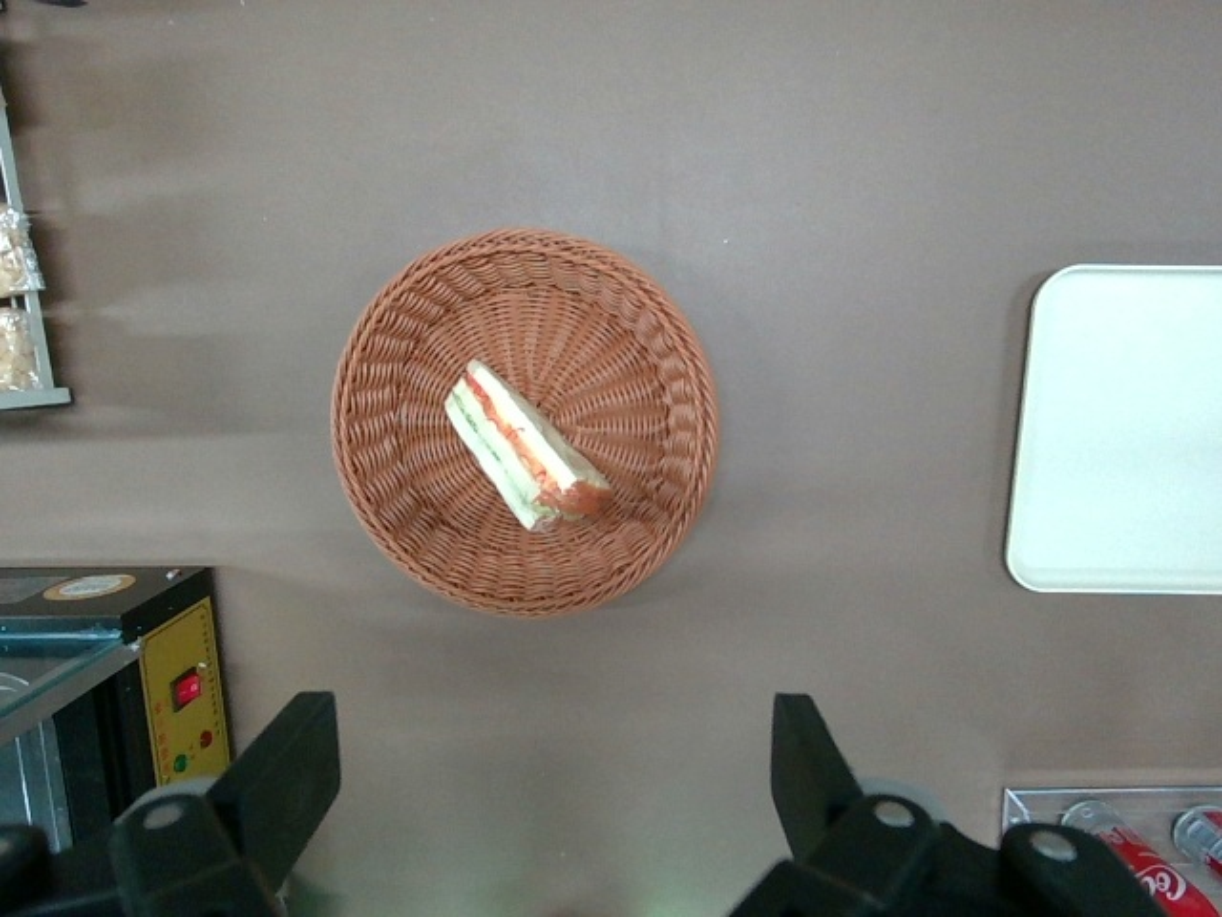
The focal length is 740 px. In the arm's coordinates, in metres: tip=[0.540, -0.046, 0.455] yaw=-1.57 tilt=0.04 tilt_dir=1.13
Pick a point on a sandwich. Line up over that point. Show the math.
Sandwich: pixel (526, 447)
Spot straight below the gripper: (619, 452)
Gap right in the picture ≈ -0.062 m
Gap up in the picture ≈ 0.015 m
Picture right, in the arm's axes = (cos(yaw), sin(yaw)) = (cos(-1.57), sin(-1.57)) = (0.001, -1.000)
Picture up, in the arm's axes = (-sin(yaw), cos(yaw)) = (1.000, 0.001)
Move = gap right × picture right + gap up × picture up = -0.062 × (0.001, -1.000) + 0.015 × (1.000, 0.001) = (0.015, 0.062) m
Goal = tip + move = (0.540, -0.046) + (0.015, 0.062) = (0.555, 0.016) m
Length of the move = √(0.015² + 0.062²) = 0.064 m
Lined up already (within 0.02 m)? 0.064 ≥ 0.02, so no
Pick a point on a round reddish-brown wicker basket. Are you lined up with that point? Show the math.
Round reddish-brown wicker basket: pixel (638, 354)
Spot straight below the gripper: (619, 452)
Gap right in the picture ≈ 0.016 m
Gap up in the picture ≈ 0.079 m
Picture right, in the arm's axes = (cos(yaw), sin(yaw)) = (cos(-1.57), sin(-1.57)) = (0.001, -1.000)
Picture up, in the arm's axes = (-sin(yaw), cos(yaw)) = (1.000, 0.001)
Move = gap right × picture right + gap up × picture up = 0.016 × (0.001, -1.000) + 0.079 × (1.000, 0.001) = (0.079, -0.016) m
Goal = tip + move = (0.540, -0.046) + (0.079, -0.016) = (0.619, -0.062) m
Length of the move = √(0.079² + (-0.016)²) = 0.081 m
Lined up (within 0.02 m)? 0.081 ≥ 0.02, so no
